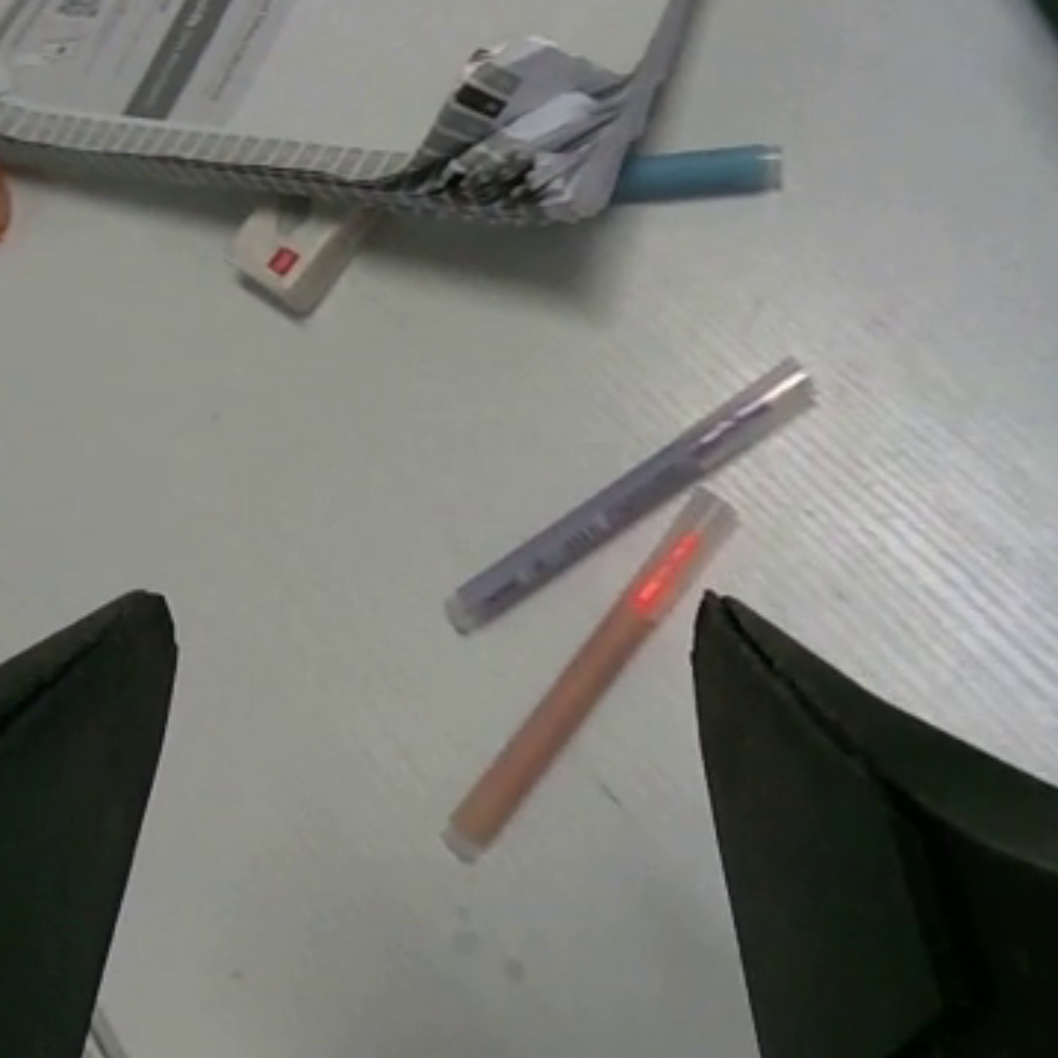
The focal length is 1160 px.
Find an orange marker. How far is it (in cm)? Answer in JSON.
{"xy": [705, 520], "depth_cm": 31.6}
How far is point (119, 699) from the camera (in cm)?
12.7
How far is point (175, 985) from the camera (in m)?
0.331
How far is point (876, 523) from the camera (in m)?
0.309
